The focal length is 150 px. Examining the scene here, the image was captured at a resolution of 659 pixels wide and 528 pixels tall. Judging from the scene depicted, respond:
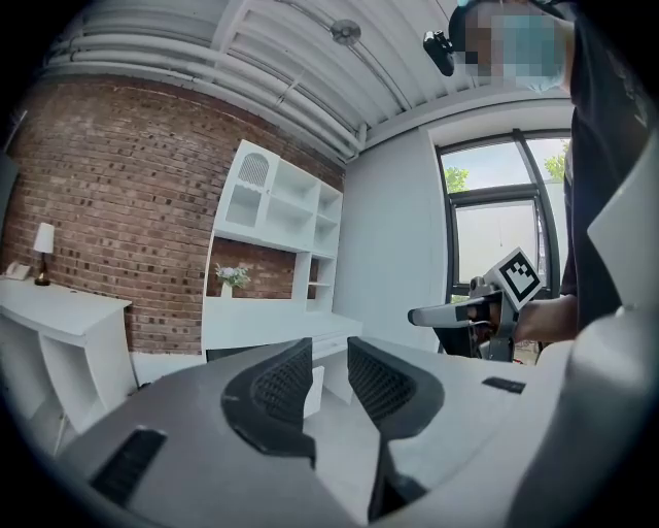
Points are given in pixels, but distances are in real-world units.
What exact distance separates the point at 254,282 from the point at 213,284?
0.33 m

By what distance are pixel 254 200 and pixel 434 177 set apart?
1.53 m

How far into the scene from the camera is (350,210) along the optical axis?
6.128 ft

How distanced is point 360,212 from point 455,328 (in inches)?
67.14

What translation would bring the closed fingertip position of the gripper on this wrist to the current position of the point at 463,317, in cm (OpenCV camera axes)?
(15.0, 1.2, 3.6)

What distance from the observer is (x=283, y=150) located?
1408mm

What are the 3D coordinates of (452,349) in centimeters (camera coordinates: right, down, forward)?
(18.0, 12.9, 17.8)

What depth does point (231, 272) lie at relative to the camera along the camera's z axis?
932mm

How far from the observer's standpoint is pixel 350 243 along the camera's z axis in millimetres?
1763

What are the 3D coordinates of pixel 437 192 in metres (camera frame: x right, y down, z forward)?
(0.937, -0.619, 1.149)

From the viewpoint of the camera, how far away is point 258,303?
121.3cm

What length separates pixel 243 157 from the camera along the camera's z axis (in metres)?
0.85

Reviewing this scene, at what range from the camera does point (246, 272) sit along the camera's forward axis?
1.20m

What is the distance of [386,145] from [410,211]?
3.420ft

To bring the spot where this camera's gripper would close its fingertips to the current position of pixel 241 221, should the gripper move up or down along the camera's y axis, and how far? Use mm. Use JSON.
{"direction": "up", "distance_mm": 318}

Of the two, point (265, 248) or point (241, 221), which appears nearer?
point (241, 221)

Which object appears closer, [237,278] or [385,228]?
[237,278]

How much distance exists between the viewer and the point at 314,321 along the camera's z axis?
42.84 inches

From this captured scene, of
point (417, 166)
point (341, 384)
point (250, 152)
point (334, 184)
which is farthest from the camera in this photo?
point (334, 184)

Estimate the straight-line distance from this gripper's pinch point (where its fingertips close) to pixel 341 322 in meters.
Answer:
1.11

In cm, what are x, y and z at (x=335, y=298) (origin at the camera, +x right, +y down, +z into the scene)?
(5.0, 42.0, 177.4)

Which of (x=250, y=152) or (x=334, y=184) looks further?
(x=334, y=184)

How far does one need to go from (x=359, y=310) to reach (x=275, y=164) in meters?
1.49

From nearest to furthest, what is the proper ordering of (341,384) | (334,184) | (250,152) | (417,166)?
1. (250,152)
2. (341,384)
3. (417,166)
4. (334,184)

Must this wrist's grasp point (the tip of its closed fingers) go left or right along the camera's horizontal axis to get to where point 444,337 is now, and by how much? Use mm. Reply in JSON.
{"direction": "right", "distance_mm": 162}

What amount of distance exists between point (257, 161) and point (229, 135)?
0.59m

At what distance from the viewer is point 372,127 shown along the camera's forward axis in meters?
1.63
